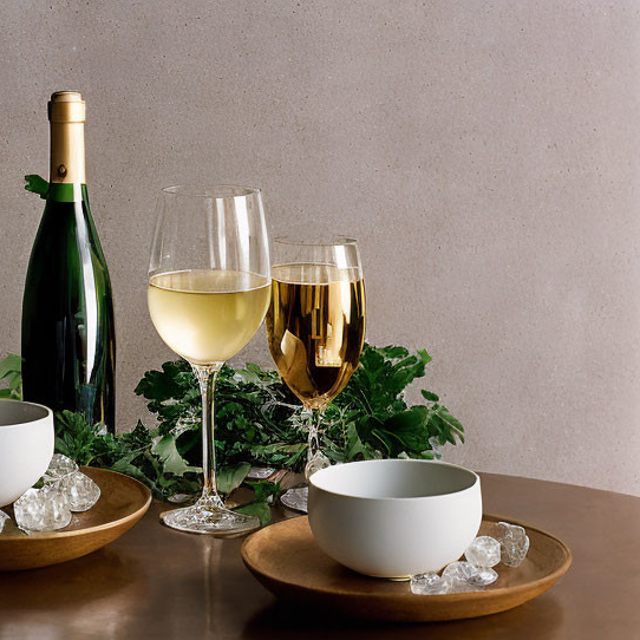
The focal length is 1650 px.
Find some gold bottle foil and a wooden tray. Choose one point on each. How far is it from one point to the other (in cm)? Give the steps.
Gold bottle foil: at (66, 137), depth ≈ 135.2 cm
Wooden tray: at (392, 599), depth ≈ 101.7 cm
Difference across the image ≈ 40.0 cm
Depth difference = 135.2 - 101.7 = 33.5 cm
Total distance = sqrt(difference across the image^2 + depth difference^2) = sqrt(40.0^2 + 33.5^2) = 52.2 cm
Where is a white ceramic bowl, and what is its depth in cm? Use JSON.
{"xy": [394, 515], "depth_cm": 102.5}
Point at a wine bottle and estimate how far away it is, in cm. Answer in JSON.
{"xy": [69, 286], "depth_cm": 140.4}
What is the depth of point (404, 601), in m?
1.019
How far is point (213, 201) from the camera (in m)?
1.199
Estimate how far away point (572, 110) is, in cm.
186.9
